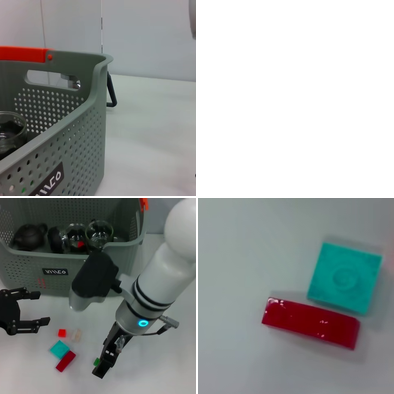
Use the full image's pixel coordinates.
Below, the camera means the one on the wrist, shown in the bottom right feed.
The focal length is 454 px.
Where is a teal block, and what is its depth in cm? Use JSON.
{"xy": [344, 277], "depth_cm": 23.9}
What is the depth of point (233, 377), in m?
0.244
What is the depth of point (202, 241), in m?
0.268
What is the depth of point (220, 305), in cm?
25.6
